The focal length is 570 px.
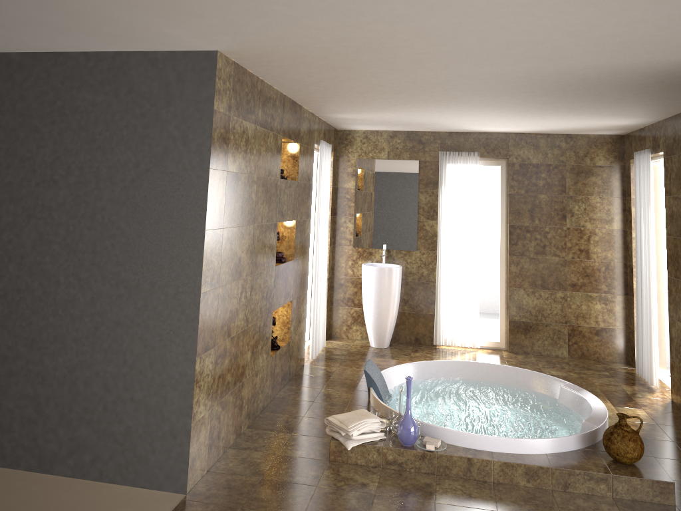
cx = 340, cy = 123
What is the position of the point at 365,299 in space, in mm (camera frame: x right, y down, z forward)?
(282, 1995, 6500)

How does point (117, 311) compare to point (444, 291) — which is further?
point (444, 291)

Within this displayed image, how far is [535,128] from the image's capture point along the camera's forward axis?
637 cm

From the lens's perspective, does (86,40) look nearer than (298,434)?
Yes

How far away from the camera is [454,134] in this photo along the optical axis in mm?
6923

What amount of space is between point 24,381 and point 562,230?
5.42 meters

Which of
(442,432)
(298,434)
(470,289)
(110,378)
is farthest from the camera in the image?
(470,289)

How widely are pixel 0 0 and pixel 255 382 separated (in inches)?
121

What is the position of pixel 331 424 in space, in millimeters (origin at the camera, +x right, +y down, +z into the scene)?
(-58, 1942, 3710)

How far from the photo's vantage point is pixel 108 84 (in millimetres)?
3582

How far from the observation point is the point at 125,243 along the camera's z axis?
3.42 metres

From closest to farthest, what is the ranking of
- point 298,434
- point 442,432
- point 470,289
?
1. point 442,432
2. point 298,434
3. point 470,289

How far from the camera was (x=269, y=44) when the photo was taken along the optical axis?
3287 millimetres

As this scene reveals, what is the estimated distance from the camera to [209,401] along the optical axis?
3.44m

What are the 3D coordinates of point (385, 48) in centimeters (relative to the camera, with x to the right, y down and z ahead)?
(26, -42, 328)

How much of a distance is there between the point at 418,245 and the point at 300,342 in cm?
195

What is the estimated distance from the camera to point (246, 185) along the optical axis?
3994 mm

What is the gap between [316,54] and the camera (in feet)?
11.4

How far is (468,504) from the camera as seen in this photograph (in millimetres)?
3175

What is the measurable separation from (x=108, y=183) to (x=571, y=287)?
17.0 ft

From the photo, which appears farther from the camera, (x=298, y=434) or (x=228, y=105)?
(x=298, y=434)

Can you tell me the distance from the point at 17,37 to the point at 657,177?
240 inches

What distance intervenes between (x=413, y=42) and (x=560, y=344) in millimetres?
4826
